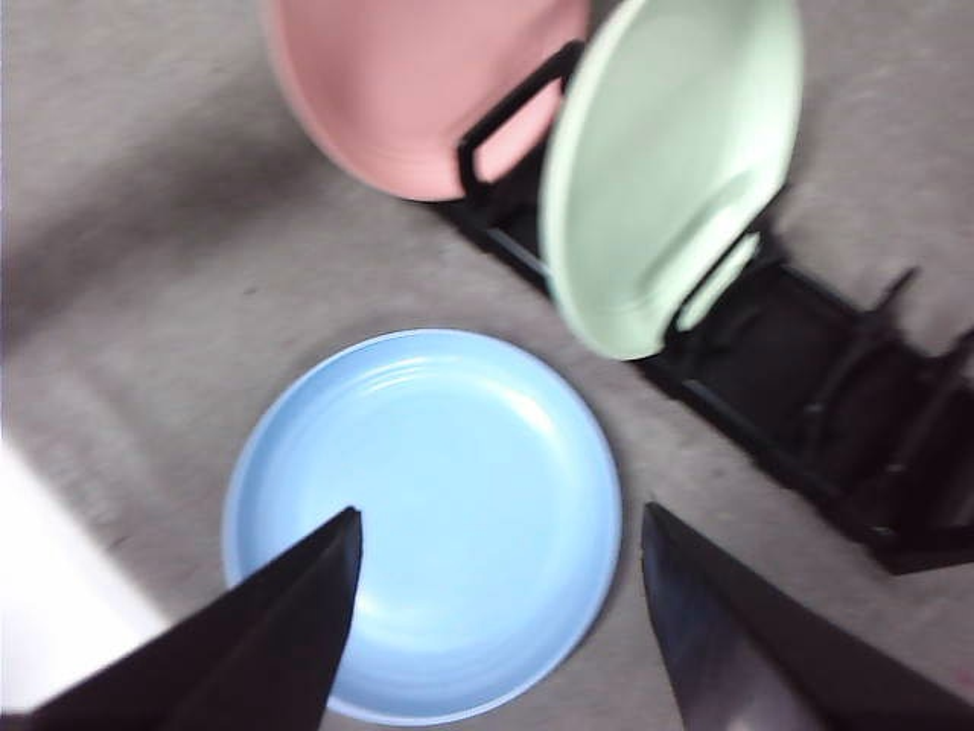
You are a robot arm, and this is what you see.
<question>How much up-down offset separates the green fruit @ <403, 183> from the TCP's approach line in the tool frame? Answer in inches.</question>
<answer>Not in frame</answer>
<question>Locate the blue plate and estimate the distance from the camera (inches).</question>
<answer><434, 510>, 14.8in</answer>
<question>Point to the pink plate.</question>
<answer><413, 78></answer>
